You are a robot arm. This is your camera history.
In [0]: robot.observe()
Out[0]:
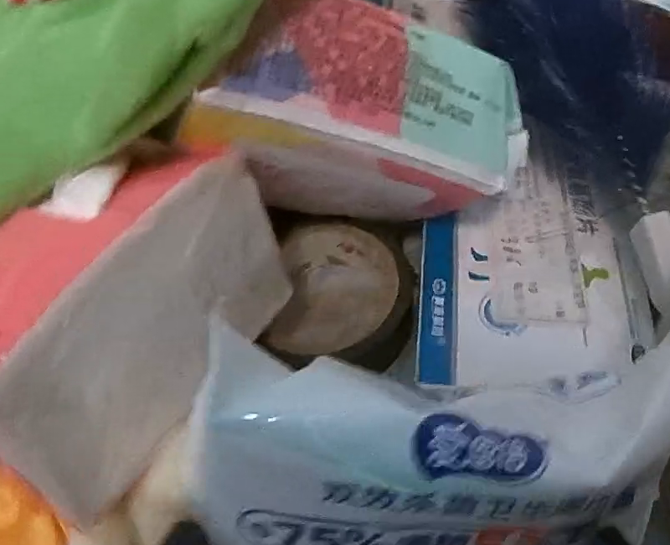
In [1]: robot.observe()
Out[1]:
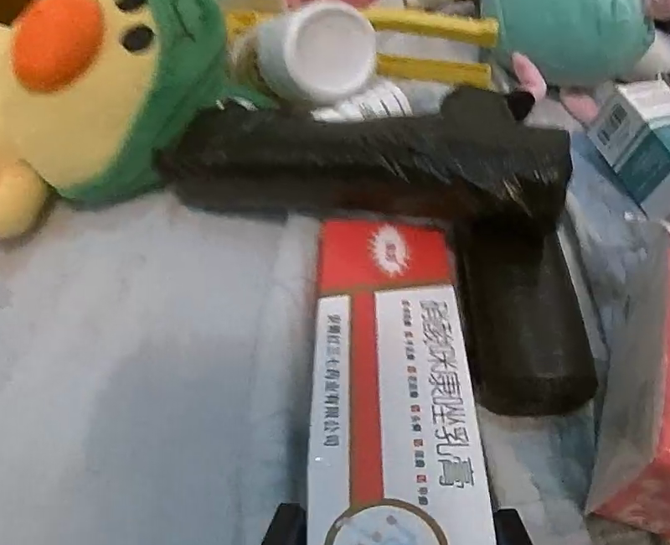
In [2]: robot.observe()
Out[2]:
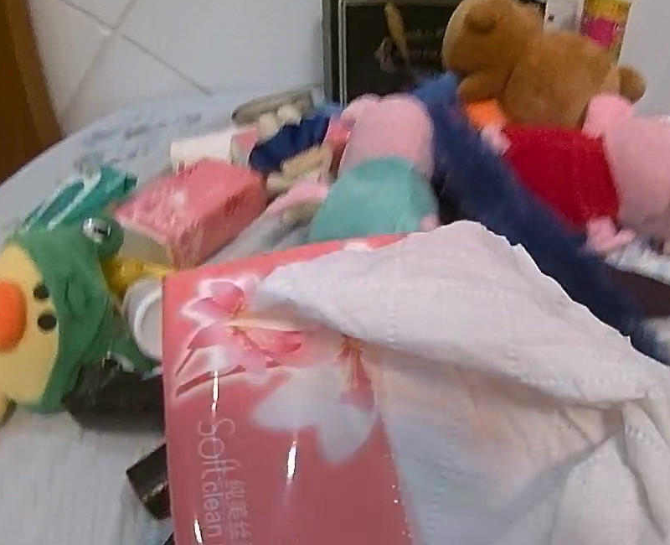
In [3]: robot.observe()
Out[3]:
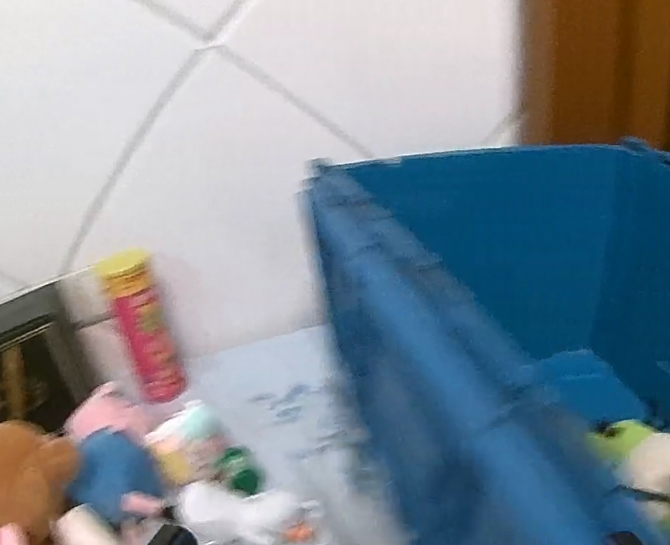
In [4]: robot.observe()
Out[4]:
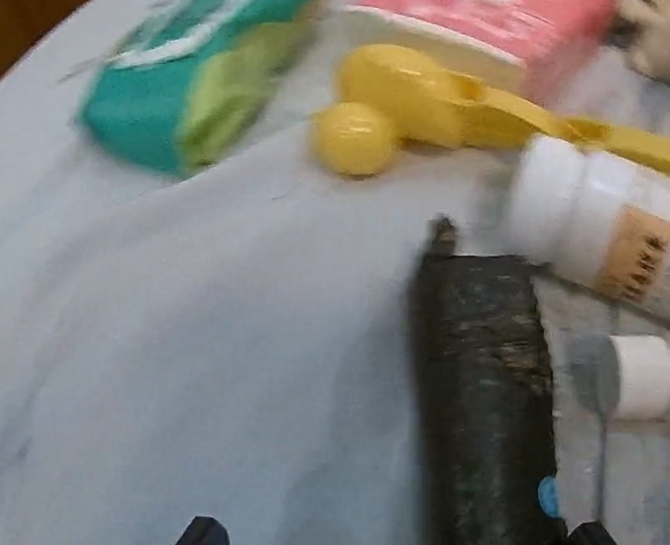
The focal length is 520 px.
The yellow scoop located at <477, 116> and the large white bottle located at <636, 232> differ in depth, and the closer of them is the large white bottle.
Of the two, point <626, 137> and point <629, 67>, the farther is point <629, 67>.
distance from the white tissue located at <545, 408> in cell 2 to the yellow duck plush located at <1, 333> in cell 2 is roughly 312 mm
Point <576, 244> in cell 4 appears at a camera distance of 141 mm.
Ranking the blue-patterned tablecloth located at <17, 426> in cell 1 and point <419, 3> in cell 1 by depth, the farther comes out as point <419, 3> in cell 1.
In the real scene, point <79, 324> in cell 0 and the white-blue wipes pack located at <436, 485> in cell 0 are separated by 71 mm, point to point.
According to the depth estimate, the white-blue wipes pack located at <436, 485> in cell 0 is 75 mm from the camera.
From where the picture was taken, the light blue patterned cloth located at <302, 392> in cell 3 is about 654 mm away.
